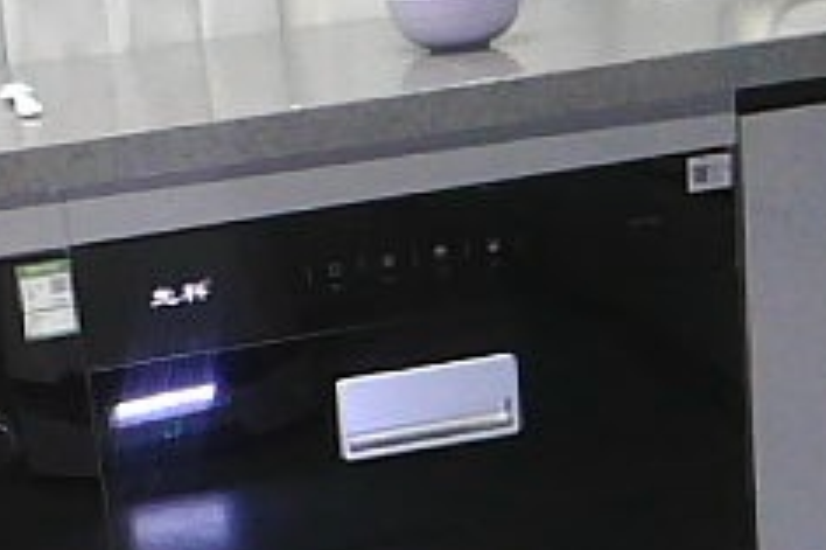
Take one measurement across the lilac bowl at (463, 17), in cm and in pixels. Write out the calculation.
True size ≈ 11.4 cm
Endpoints: (393, 17), (516, 17)
Apparent size = 516 − 393 = 123 px
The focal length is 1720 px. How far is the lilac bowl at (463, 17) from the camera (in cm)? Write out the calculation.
Depth = focal length × true size / apparent size = 1720 × 11.4 / 123 = 159.4 cm
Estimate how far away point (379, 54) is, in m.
1.697
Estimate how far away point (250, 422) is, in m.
1.499
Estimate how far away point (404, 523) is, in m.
1.547
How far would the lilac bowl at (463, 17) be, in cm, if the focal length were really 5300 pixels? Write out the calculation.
Depth = focal length × true size / apparent size = 5300 × 11.4 / 123 = 491.2 cm
